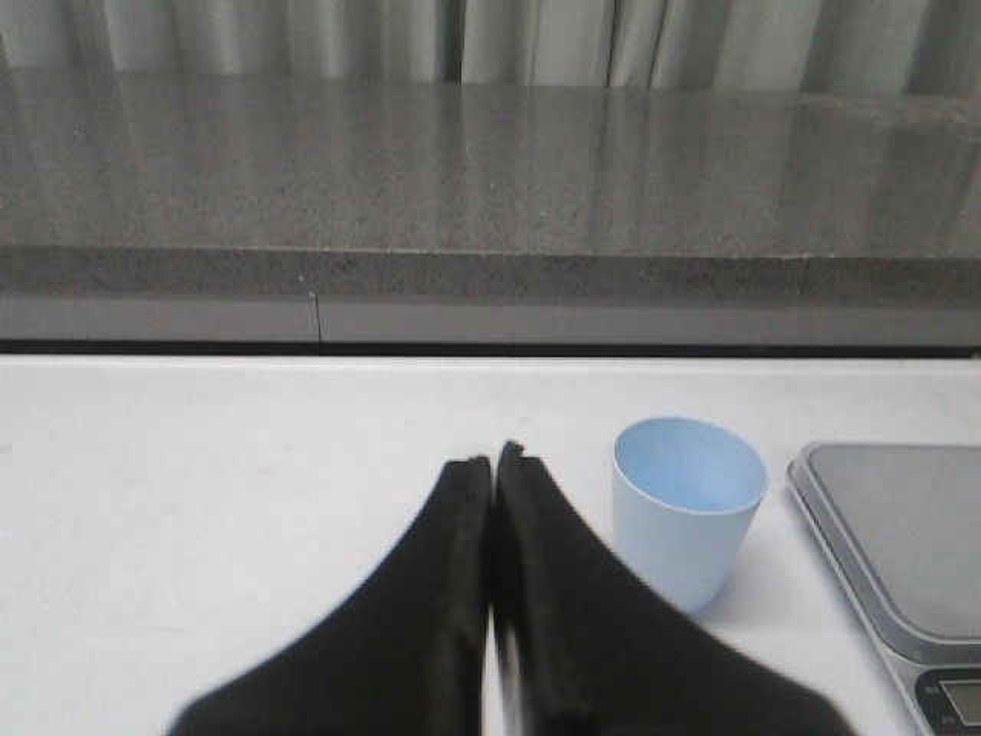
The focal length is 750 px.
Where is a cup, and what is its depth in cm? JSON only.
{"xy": [690, 483], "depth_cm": 42.1}
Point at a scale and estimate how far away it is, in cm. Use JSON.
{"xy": [891, 509], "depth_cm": 41.9}
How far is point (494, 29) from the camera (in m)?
1.088
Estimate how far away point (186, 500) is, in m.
0.457
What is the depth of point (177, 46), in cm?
108.6
